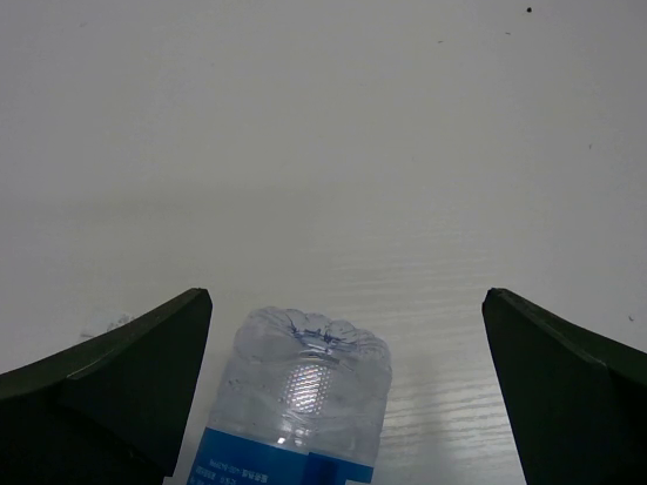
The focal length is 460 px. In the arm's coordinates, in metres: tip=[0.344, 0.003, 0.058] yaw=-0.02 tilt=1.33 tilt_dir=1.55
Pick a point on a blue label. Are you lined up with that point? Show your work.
Blue label: pixel (241, 475)
Where the gripper would land if lowered vertically: (348, 325)
Error right in the image: about -0.032 m
Error up in the image: about -0.050 m
Image right, in the arm's axes = (cos(yaw), sin(yaw)) = (cos(-0.02), sin(-0.02)) = (1.000, -0.020)
Image up, in the arm's axes = (-sin(yaw), cos(yaw)) = (0.020, 1.000)
Move = error right * image right + error up * image up = -0.032 * (1.000, -0.020) + (-0.050) * (0.020, 1.000) = (-0.033, -0.049) m
Target = tip + move = (0.344, 0.003) + (-0.033, -0.049) = (0.311, -0.046) m
Distance to move = sqrt((-0.033)^2 + (-0.049)^2) = 0.059 m
Lined up (within 0.02 m)? 0.059 >= 0.02, so no
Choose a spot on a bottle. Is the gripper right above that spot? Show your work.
Bottle: pixel (290, 440)
Where the gripper would land if lowered vertically: (348, 325)
Error right in the image: about -0.018 m
Error up in the image: about -0.040 m
Image right, in the arm's axes = (cos(yaw), sin(yaw)) = (cos(-0.02), sin(-0.02)) = (1.000, -0.020)
Image up, in the arm's axes = (-sin(yaw), cos(yaw)) = (0.020, 1.000)
Move = error right * image right + error up * image up = -0.018 * (1.000, -0.020) + (-0.040) * (0.020, 1.000) = (-0.019, -0.040) m
Target = tip + move = (0.344, 0.003) + (-0.019, -0.040) = (0.325, -0.037) m
Distance to move = sqrt((-0.019)^2 + (-0.040)^2) = 0.044 m
Lined up (within 0.02 m)? 0.044 >= 0.02, so no
